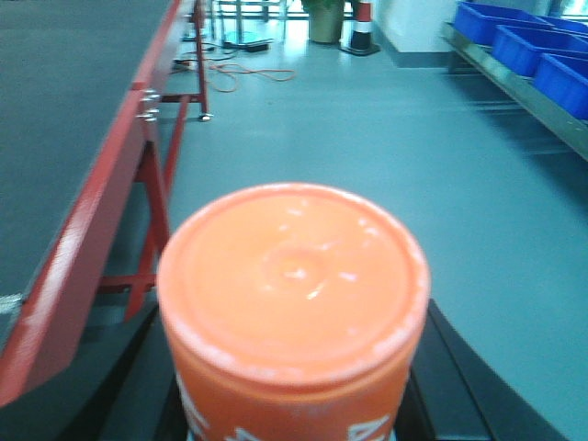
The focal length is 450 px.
Query: Where in the image can you see the orange cylinder?
Result: x=294, y=277
